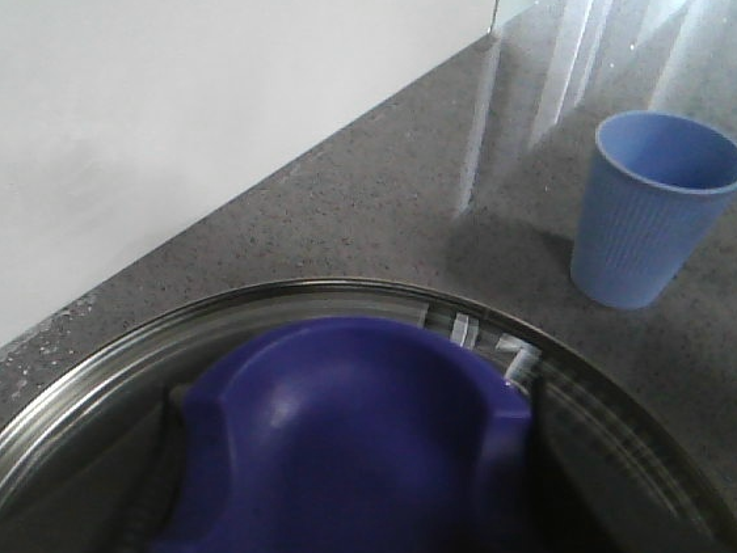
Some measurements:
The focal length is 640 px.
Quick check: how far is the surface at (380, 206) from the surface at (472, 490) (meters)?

0.387 meters.

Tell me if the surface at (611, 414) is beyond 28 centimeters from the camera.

No.

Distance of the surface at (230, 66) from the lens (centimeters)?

40.0 centimeters.

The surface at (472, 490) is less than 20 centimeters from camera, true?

Yes.

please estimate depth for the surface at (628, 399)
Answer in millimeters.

172 millimeters.

